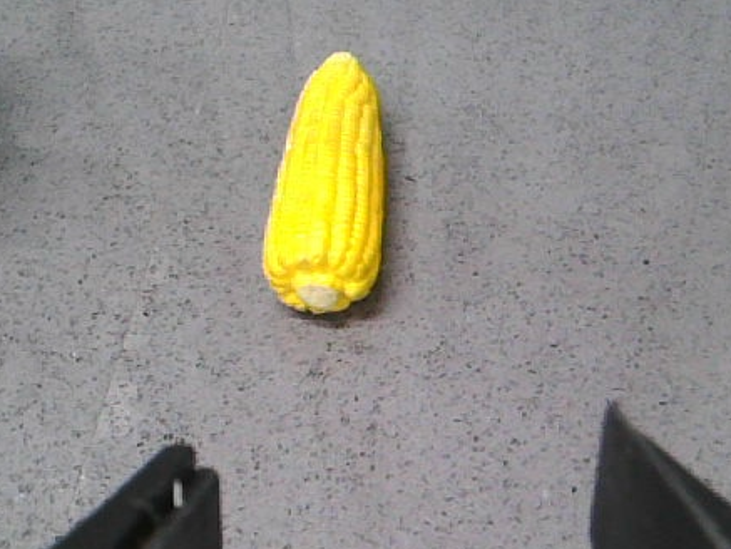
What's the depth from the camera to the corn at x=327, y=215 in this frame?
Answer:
Looks like 352 mm.
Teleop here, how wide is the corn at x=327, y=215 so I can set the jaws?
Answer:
Close to 50 mm.
